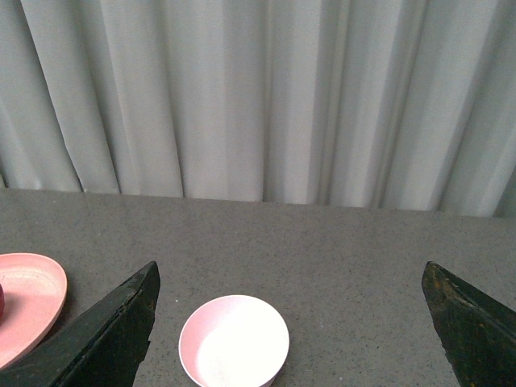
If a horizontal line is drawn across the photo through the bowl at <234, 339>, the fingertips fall above it.
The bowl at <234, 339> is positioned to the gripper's left.
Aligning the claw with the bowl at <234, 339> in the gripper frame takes 0.039 m left and 0.292 m down.
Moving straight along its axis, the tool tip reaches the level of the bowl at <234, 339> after 0.188 m.
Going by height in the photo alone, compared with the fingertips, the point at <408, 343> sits lower.
